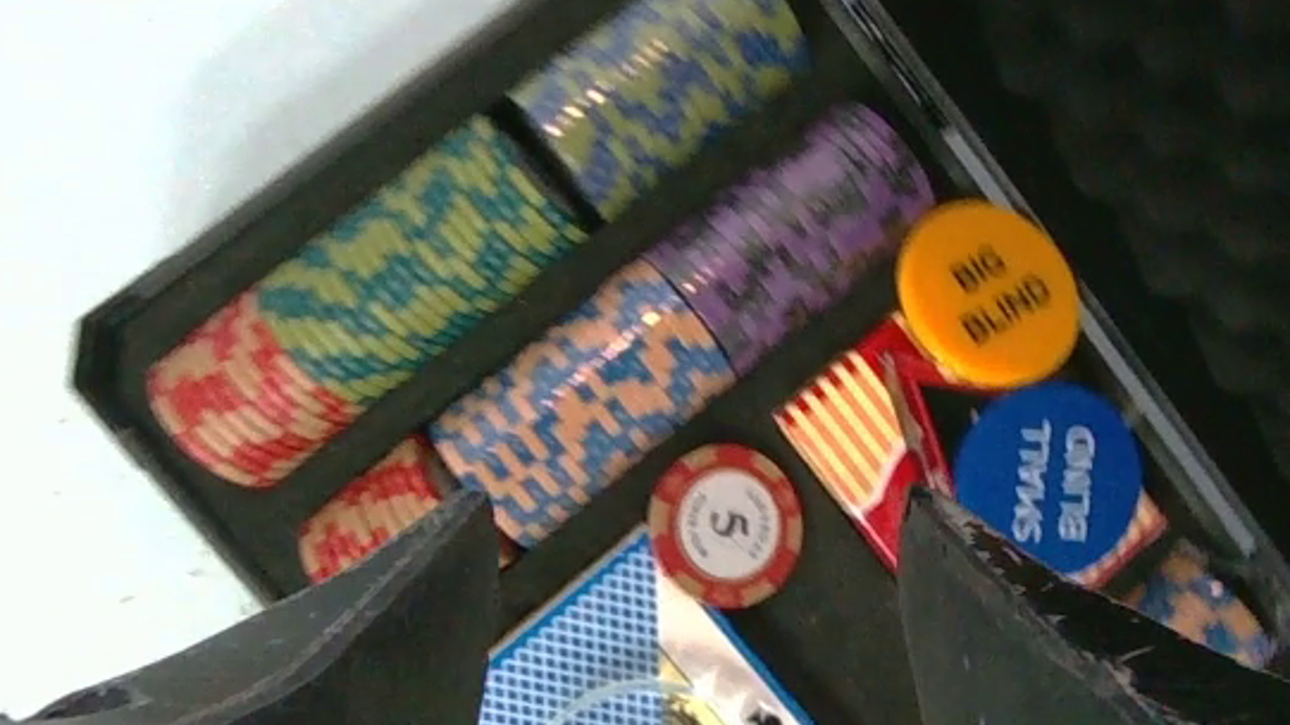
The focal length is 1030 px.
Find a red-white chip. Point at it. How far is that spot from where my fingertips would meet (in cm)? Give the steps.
Where the fingertips would meet: pixel (696, 508), depth ≈ 14.9 cm
Red-white chip: pixel (723, 504), depth ≈ 25.6 cm
Forward = object depth − fingertip depth = 25.6 − 14.9 = 10.7 cm
Right of the fingertips ≈ 0.6 cm
Down from the fingertips ≈ 1.1 cm
Straight-line distance = √(forward² + right² + down²) = √(10.7² + 0.6² + 1.1²) = 10.8 cm
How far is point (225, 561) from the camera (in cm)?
24.5
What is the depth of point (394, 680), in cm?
9.2
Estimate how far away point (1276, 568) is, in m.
0.282
